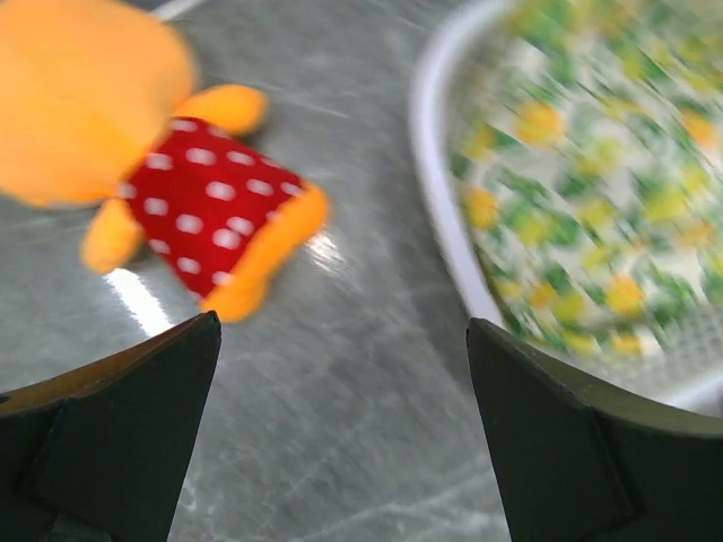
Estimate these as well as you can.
left or right for the red white-dotted shirt at (171, 169)
Answer in a sentence.
From the hand's current position, the red white-dotted shirt at (171, 169) is to the left.
Determine if the end effector, advanced 0.09 metres along its pointing direction, would still be short of the green-yellow patterned cloth at (588, 158). (yes/no)
yes
How far in front of the tool tip does the white lattice basket at (441, 226) sit along the approach axis, ignoring sideways offset? Answer in a sentence.
For the fingertips to be even with the white lattice basket at (441, 226), the arm must advance 0.075 metres.
Give the along-axis distance from the fingertip plane to the red white-dotted shirt at (171, 169). Answer in a sentence.
The forward distance from the fingertips along the approach axis to the red white-dotted shirt at (171, 169) is 0.087 metres.
Gripper pointing at the white lattice basket at (441, 226) with under 0.03 metres of offset from its axis? (yes/no)
no
Is the gripper more to the left than the green-yellow patterned cloth at (588, 158) is? (yes/no)
yes
